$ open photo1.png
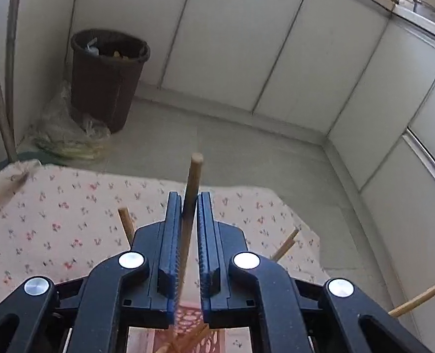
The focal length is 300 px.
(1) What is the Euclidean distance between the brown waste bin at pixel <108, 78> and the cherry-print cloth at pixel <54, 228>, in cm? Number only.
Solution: 55.7
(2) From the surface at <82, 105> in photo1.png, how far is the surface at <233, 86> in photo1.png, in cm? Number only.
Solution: 60.0
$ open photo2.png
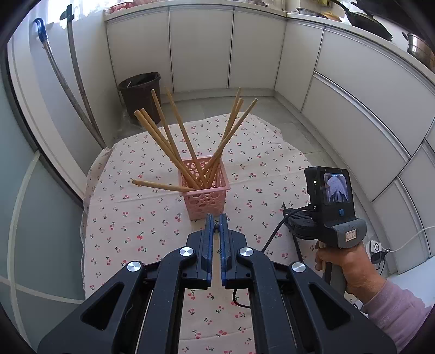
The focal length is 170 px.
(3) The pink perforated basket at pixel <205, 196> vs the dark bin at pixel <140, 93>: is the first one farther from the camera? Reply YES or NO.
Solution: NO.
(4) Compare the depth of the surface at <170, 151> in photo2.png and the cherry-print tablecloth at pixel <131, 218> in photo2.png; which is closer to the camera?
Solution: surface at <170, 151> in photo2.png
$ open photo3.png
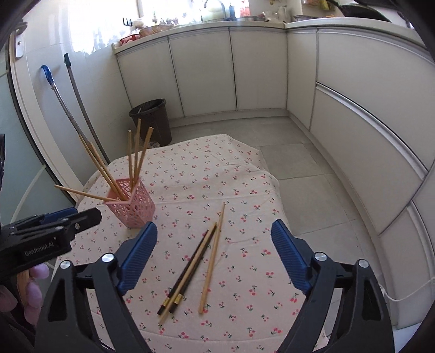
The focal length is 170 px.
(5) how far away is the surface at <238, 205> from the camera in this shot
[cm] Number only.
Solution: 37.3
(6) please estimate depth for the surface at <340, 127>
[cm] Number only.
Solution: 57.6
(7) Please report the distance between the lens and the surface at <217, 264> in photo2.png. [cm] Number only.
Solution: 26.9
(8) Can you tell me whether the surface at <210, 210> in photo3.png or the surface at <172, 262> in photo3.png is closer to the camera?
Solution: surface at <172, 262> in photo3.png
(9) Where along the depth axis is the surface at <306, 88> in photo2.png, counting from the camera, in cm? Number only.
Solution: 86.2
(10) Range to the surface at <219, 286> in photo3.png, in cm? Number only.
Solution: 24.9
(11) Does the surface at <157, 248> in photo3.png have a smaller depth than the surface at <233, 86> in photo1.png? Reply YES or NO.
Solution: YES.
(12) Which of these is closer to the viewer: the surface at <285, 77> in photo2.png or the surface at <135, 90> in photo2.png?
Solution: surface at <135, 90> in photo2.png
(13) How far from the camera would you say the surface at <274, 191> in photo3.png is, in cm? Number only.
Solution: 40.1
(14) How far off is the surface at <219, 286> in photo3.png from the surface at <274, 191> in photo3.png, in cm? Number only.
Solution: 26.1
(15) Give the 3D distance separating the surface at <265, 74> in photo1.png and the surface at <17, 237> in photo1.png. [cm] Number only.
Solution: 105.2
